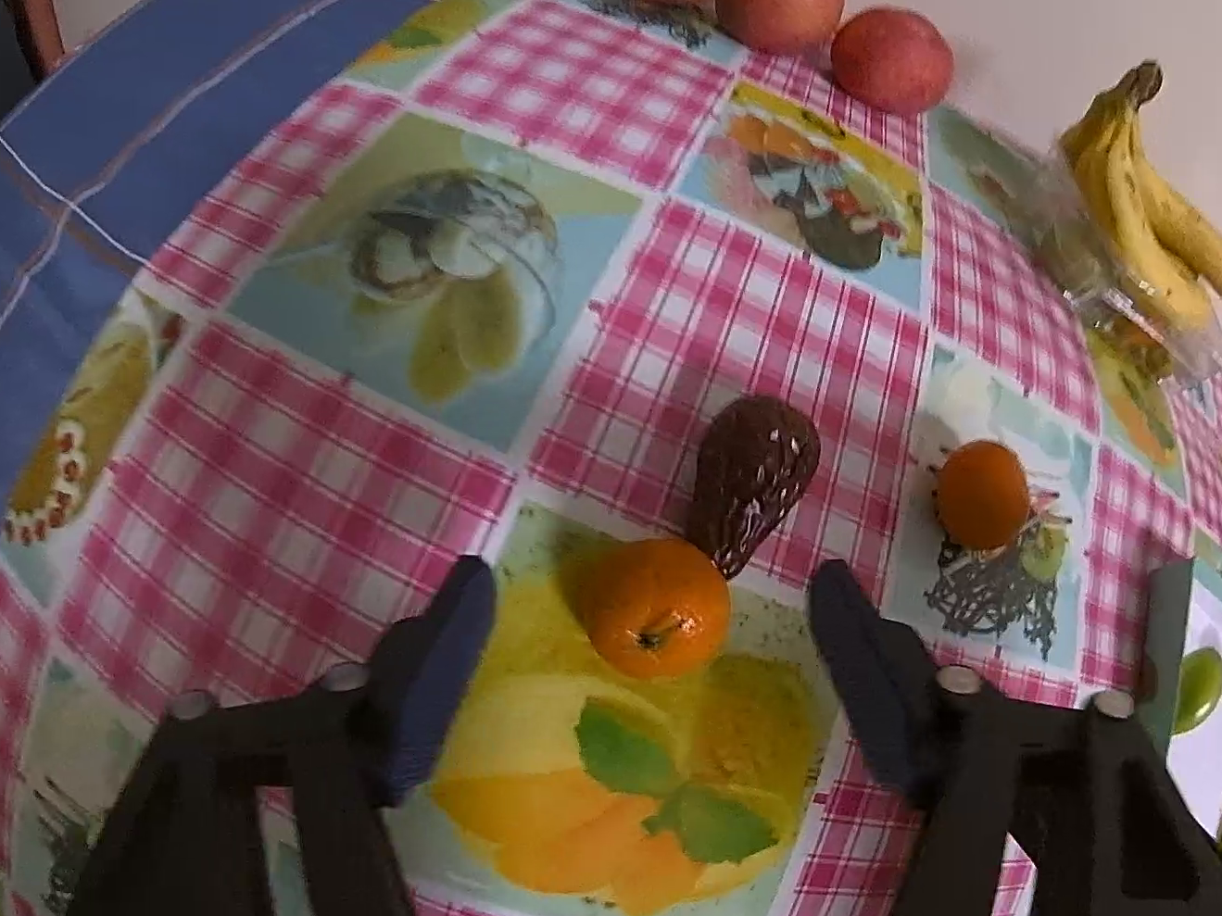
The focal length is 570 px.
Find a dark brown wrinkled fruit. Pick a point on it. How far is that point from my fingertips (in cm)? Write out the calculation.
Where the fingertips would meet: pixel (646, 561), depth ~ 13.1 cm
Dark brown wrinkled fruit: pixel (759, 448), depth ~ 15.0 cm
Forward = object depth - fingertip depth = 15.0 - 13.1 = 1.9 cm
Right of the fingertips ~ 3.0 cm
Down from the fingertips ~ -2.5 cm
Straight-line distance = sqrt(forward**2 + right**2 + down**2) = sqrt(1.9**2 + 3.0**2 + (-2.5)**2) = 4.3 cm
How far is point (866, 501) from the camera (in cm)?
18.4
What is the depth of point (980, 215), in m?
0.28
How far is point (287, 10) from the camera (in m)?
0.22
